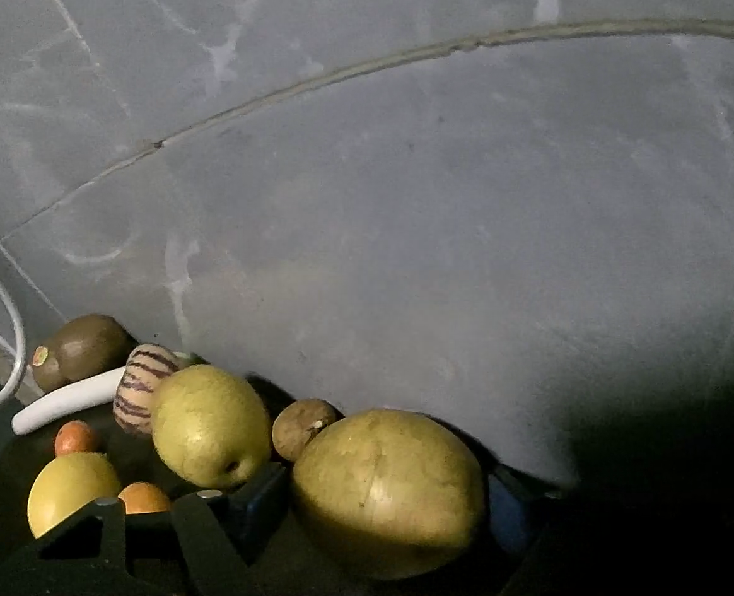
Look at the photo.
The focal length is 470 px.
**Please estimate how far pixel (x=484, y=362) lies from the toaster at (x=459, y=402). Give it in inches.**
No toaster visible

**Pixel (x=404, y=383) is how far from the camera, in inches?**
5.7

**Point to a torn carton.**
Torn carton not visible

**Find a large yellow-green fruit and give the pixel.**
(x=387, y=491)

